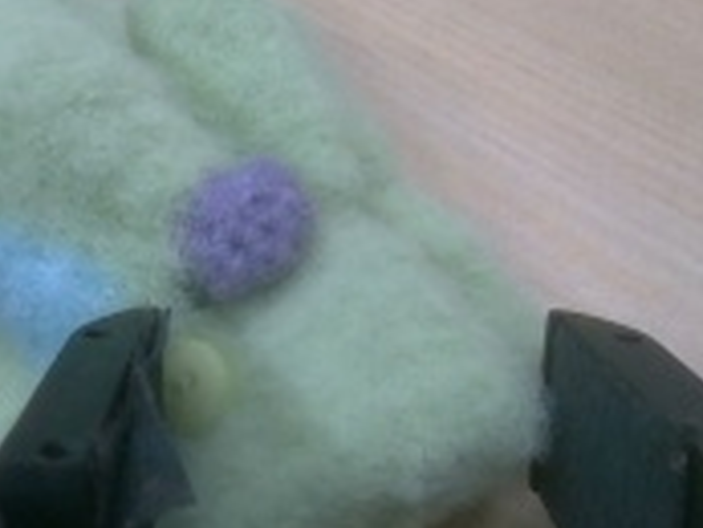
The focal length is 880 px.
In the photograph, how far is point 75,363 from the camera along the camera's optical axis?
8.1 centimetres

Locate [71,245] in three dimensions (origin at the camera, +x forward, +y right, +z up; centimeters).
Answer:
(11.3, -3.7, 0.2)

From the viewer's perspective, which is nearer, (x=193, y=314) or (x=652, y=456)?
(x=652, y=456)

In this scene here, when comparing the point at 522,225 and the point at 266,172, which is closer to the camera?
the point at 266,172

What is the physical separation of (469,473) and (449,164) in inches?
2.65

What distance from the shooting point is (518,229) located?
0.14 m

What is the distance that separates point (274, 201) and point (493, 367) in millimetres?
35

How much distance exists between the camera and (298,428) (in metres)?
0.10

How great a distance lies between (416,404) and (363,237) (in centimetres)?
2.5

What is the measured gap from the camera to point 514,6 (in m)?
0.16

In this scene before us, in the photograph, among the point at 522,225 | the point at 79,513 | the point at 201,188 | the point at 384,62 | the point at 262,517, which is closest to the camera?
the point at 79,513

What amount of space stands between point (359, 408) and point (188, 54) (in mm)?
72

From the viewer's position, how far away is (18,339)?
0.358 feet

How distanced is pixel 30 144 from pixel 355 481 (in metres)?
0.07

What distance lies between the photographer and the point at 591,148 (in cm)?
14.5

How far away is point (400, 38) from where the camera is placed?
0.17 meters

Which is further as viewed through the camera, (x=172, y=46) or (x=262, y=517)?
(x=172, y=46)

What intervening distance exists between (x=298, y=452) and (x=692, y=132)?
0.08 metres

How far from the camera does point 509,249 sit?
0.457 feet

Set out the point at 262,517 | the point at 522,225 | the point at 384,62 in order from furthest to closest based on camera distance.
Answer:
the point at 384,62, the point at 522,225, the point at 262,517

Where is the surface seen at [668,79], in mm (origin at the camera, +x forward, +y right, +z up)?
(149, 50, 29)

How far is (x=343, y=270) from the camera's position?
10.7cm

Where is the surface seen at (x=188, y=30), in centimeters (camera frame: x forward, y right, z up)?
(14.3, -2.7, 3.8)
